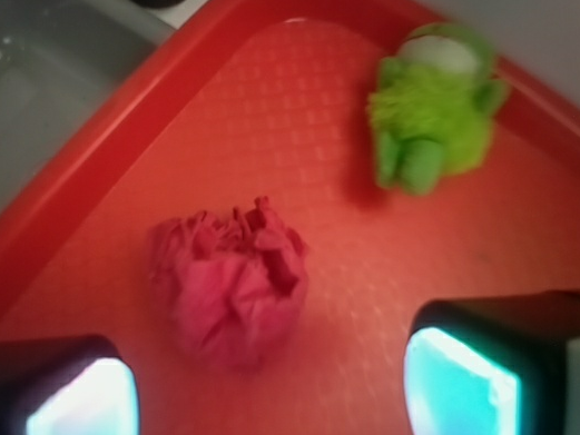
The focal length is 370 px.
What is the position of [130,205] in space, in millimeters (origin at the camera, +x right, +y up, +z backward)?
(-56, 4, -127)

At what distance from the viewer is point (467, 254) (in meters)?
0.138

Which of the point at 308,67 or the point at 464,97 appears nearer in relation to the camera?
the point at 464,97

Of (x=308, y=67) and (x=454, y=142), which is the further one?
(x=308, y=67)

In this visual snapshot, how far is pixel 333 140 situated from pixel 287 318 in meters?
0.080

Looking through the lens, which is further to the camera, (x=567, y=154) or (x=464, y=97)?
(x=567, y=154)

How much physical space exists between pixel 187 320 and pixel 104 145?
71 mm

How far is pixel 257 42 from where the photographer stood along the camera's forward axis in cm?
15.1

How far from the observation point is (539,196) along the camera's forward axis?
14.9cm

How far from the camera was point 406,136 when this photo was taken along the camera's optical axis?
0.396 ft

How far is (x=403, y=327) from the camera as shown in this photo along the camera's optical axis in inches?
5.05

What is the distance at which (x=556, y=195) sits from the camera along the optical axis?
0.150m

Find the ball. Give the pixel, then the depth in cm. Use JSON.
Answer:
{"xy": [230, 288], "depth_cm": 8.6}

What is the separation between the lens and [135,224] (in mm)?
126

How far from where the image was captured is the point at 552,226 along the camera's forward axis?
0.478 ft

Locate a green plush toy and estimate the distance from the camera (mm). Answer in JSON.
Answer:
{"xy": [433, 111], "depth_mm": 119}

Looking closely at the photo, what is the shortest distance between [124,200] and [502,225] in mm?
143

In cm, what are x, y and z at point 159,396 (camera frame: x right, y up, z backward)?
(-4.1, -5.7, -11.3)

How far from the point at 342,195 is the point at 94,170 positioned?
0.289ft
